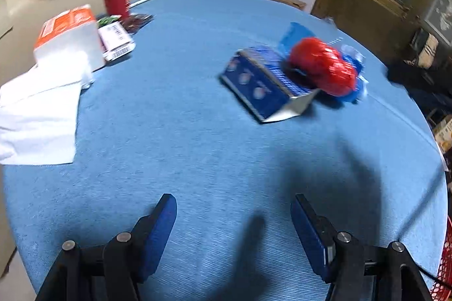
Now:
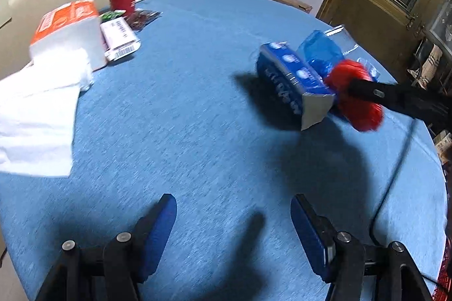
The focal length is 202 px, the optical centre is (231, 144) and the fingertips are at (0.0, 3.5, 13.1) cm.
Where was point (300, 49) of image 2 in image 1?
[280, 44]
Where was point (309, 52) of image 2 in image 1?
[288, 45]
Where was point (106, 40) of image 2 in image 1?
[104, 42]
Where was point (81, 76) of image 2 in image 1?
[82, 75]
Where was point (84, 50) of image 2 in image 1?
[84, 52]
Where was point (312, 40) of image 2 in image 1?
[290, 32]
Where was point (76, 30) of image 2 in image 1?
[76, 34]
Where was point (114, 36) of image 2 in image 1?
[111, 39]
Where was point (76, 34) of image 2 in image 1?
[76, 38]
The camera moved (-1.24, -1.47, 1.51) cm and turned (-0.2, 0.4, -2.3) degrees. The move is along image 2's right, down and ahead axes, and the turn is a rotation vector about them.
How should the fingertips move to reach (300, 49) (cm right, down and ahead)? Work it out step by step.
In image 1: (280, 44)
Lens distortion: too large to triangulate
Estimated depth ≈ 24.4 cm
Right of the camera ≈ 9.5 cm
Down from the camera ≈ -13.0 cm
From the fingertips = (right, down, depth) − fingertips = (9.5, -13.0, 24.4) − (0.0, 3.5, 13.1) = (9.5, -16.5, 11.3) cm
Is that point where the fingertips would close? no
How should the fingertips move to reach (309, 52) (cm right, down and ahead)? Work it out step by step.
In image 1: (288, 45)
Lens distortion: too large to triangulate
Estimated depth ≈ 23.1 cm
Right of the camera ≈ 10.2 cm
Down from the camera ≈ -12.1 cm
From the fingertips = (right, down, depth) − fingertips = (10.2, -12.1, 23.1) − (0.0, 3.5, 13.1) = (10.2, -15.6, 10.0) cm
Is that point where the fingertips would close? no
